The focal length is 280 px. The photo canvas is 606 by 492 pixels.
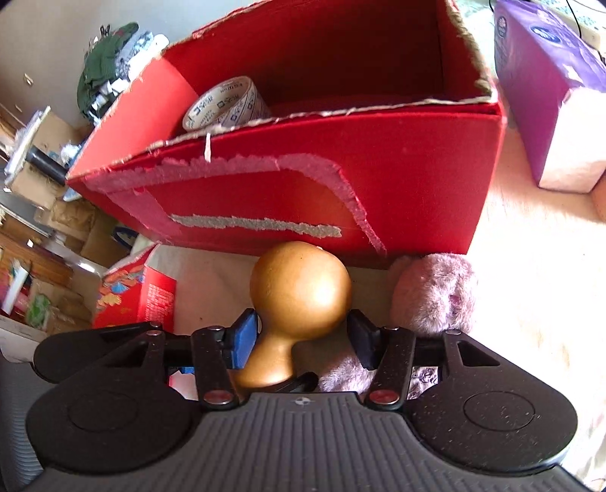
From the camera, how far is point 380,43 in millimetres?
189

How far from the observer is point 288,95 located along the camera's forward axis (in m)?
0.27

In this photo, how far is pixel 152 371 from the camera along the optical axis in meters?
0.06

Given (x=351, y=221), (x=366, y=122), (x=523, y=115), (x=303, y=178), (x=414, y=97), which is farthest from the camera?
(x=414, y=97)

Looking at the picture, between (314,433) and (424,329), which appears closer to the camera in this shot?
(314,433)

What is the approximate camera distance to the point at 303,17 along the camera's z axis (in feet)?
0.59

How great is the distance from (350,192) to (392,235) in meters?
0.04

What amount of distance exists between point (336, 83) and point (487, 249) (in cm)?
20.4

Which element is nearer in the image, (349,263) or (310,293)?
(310,293)

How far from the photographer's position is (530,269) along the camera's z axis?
0.14 metres

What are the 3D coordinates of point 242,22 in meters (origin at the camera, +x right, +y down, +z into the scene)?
(-0.055, -0.203, 0.192)

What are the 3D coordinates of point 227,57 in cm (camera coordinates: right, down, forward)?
(-7.8, -19.2, 23.4)

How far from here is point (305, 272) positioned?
4.78 inches

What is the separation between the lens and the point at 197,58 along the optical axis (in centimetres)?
23.8

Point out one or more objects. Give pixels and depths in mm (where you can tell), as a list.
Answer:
- golden-brown gourd (301,291): 118 mm
- purple tissue pack (549,95)
- red cardboard box (379,182): 95 mm
- pink plush toy (436,295): 108 mm
- small red printed carton (136,295): 194 mm

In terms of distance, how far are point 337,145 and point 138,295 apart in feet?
0.63

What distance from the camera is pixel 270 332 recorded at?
124 millimetres

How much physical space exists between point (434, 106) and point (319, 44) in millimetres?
204
